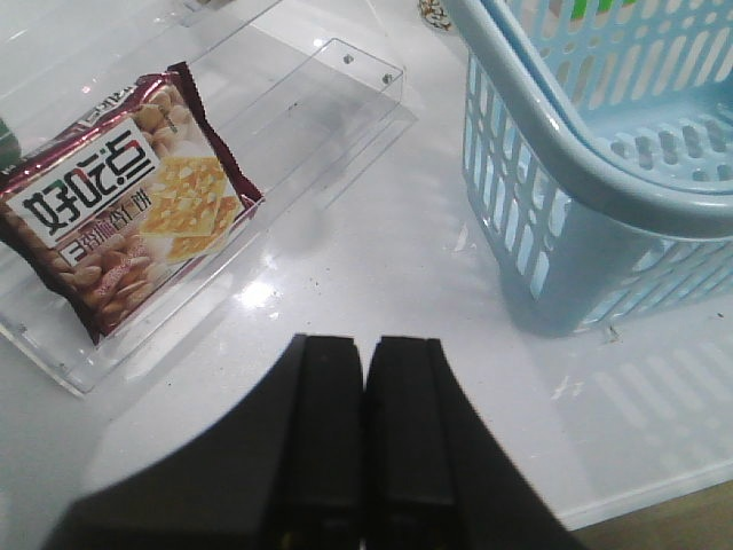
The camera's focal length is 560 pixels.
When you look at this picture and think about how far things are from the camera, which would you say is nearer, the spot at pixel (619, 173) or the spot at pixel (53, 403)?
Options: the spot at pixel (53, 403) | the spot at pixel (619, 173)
the spot at pixel (619, 173)
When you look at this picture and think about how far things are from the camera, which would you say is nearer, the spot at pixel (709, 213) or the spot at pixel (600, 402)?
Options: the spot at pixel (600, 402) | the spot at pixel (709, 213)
the spot at pixel (709, 213)
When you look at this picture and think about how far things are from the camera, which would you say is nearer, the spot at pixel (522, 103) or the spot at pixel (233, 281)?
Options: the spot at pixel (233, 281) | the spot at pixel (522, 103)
the spot at pixel (522, 103)
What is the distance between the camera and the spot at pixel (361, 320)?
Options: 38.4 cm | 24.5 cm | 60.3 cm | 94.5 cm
38.4 cm
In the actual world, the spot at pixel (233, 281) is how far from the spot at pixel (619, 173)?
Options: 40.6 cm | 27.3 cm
27.3 cm
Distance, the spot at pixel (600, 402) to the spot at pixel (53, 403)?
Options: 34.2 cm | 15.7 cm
34.2 cm
